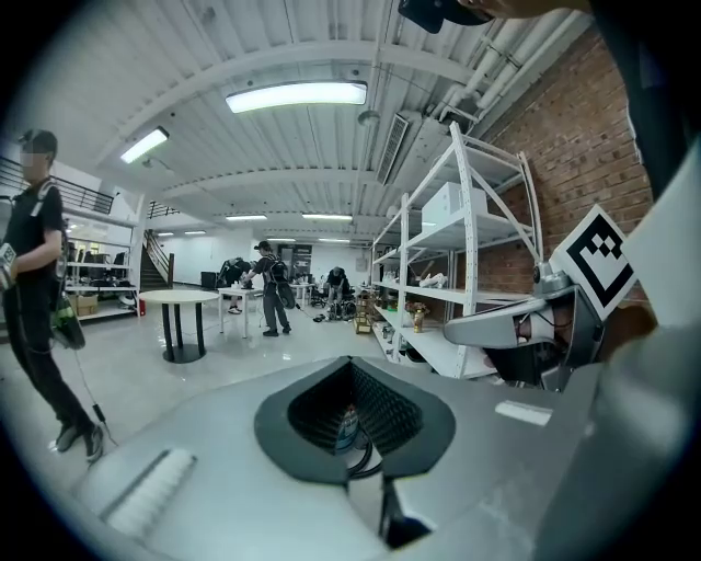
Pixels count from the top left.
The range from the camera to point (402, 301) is 1578 mm.
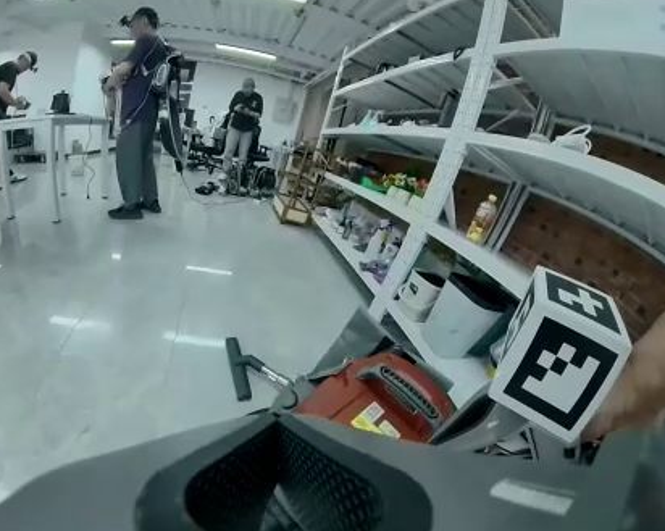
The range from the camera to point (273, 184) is 3408 mm.
